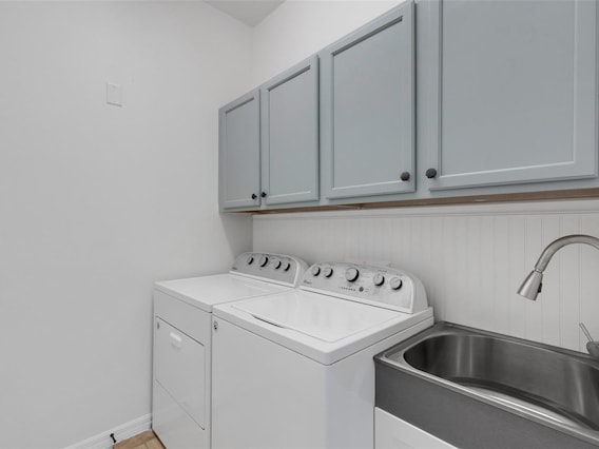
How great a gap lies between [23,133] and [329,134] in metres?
1.46

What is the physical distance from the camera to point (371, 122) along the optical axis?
1259 mm

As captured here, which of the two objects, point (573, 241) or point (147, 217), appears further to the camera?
point (147, 217)

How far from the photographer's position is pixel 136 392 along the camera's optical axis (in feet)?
6.20

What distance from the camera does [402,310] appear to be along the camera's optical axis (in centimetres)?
126

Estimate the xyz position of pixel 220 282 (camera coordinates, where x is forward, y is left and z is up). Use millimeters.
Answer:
(1908, 471, -351)

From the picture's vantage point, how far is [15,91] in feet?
4.98

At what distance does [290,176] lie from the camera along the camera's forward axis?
5.37 ft

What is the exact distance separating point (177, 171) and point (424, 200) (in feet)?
5.01

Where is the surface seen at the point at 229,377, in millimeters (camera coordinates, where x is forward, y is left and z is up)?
(1246, 274, -602)

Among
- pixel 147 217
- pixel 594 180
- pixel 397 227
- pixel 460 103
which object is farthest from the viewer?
pixel 147 217

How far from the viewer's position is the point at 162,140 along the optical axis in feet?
6.50

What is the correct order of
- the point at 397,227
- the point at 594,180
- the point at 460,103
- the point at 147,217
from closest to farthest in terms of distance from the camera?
the point at 594,180 < the point at 460,103 < the point at 397,227 < the point at 147,217

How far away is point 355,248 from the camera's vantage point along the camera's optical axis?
5.68 feet

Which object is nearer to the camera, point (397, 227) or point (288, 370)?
point (288, 370)

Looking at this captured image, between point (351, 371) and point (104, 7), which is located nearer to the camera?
point (351, 371)

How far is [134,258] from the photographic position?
188 cm

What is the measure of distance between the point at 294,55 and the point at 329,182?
3.76 ft

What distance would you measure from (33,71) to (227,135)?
1006 mm

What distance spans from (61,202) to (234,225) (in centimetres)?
102

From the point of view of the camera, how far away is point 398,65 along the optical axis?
1162 mm

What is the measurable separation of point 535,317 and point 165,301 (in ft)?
5.67

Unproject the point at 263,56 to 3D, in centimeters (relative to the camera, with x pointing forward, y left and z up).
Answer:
(236, 27, 125)
